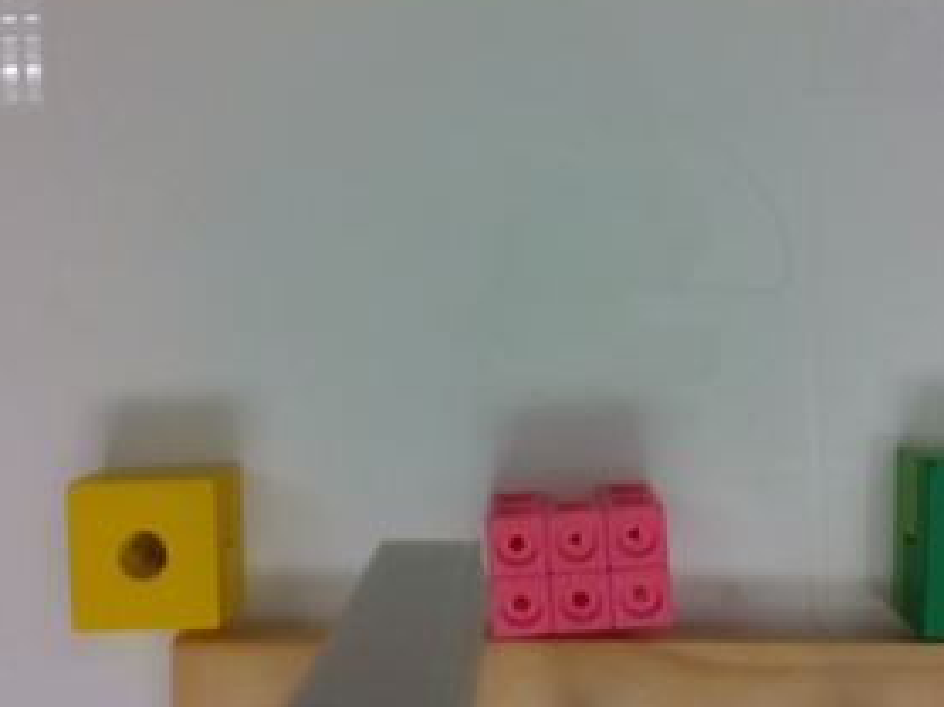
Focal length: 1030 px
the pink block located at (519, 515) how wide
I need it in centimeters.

About 1.8 centimeters

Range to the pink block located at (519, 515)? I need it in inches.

About 13.4 inches

